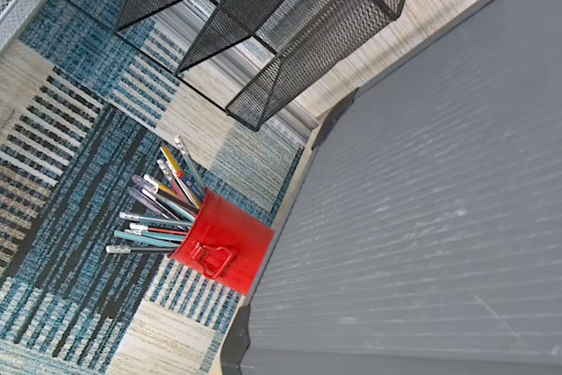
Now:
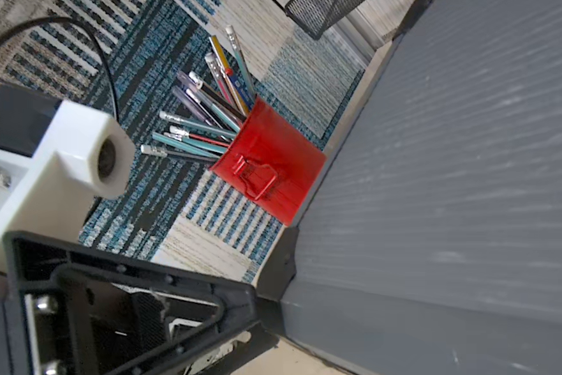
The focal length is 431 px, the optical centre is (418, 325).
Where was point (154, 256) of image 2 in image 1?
[122, 340]
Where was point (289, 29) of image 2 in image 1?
[231, 122]
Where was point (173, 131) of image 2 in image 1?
[133, 227]
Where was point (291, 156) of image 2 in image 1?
[243, 236]
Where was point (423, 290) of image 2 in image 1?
[336, 344]
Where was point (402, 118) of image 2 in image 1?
[321, 215]
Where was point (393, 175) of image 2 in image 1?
[316, 261]
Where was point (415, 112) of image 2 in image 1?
[329, 210]
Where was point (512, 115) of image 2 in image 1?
[385, 219]
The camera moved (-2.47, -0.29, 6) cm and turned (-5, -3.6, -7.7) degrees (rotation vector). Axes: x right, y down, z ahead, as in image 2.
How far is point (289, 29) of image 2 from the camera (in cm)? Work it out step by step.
Same point in image 1: (231, 122)
Lens distortion: small, but non-square pixels can throw off triangulation
Depth ≈ 62.5 cm
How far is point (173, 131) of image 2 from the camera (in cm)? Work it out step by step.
Same point in image 1: (133, 227)
Lens distortion: small, but non-square pixels can throw off triangulation
Depth ≈ 46.3 cm
